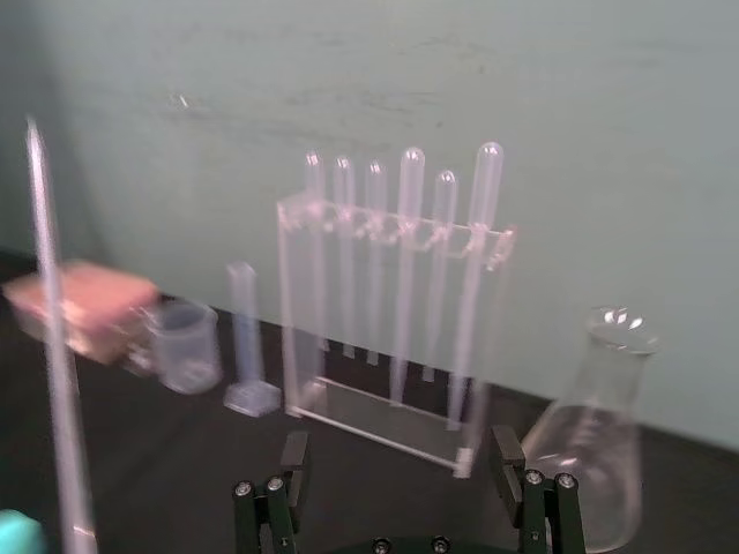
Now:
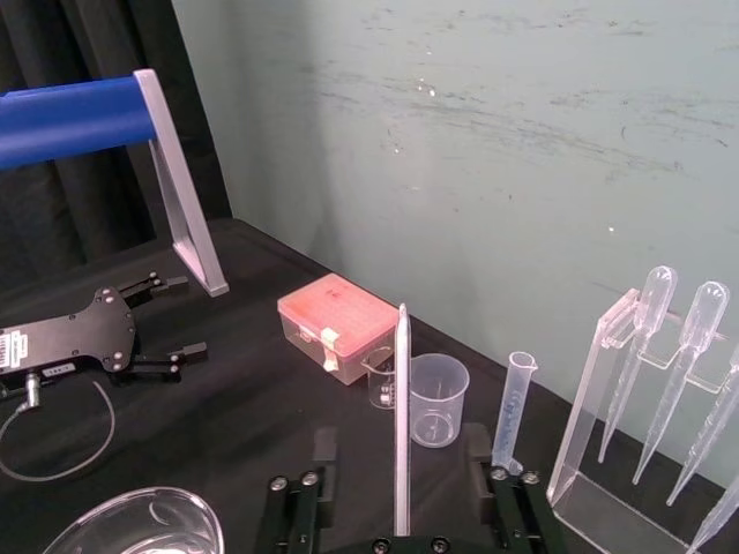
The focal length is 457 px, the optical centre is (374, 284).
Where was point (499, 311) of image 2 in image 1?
[280, 302]
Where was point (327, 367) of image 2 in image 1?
[77, 350]
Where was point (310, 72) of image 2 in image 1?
[51, 85]
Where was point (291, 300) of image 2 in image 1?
[28, 289]
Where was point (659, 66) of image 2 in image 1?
[356, 67]
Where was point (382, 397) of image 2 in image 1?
[140, 362]
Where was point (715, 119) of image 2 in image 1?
[399, 107]
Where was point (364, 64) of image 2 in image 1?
[110, 75]
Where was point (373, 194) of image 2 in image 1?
[142, 209]
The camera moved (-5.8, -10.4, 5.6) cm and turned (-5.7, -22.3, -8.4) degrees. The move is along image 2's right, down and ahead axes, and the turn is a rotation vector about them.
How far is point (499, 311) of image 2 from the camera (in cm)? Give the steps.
Match in image 1: (280, 302)
Lens distortion: small
Corrected for the turn = (280, 302) rotated by (5.7, 22.3, 8.4) degrees = (461, 255)
Shift in y = 255 - 311 = -56 px
Pixels from centre = 255 - 284 = -29 px
Depth = (focal length * move down - pixels from centre * move ahead) / shift = (457 * (-10.4) - (-29) * 5.6) / (-56) = (-4752.8 - (-162.4)) / (-56) = -4590.4 / (-56) = 82.0 cm
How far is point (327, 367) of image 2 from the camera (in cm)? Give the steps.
Match in image 1: (77, 350)
Lens distortion: small
Corrected for the turn = (77, 350) rotated by (5.7, 22.3, 8.4) degrees = (286, 272)
Shift in y = 272 - 367 = -95 px
Pixels from centre = 272 - 284 = -12 px
Depth = (focal length * move down - pixels from centre * move ahead) / shift = (457 * (-10.4) - (-12) * 5.6) / (-95) = (-4752.8 - (-67.2)) / (-95) = -4685.6 / (-95) = 49.3 cm
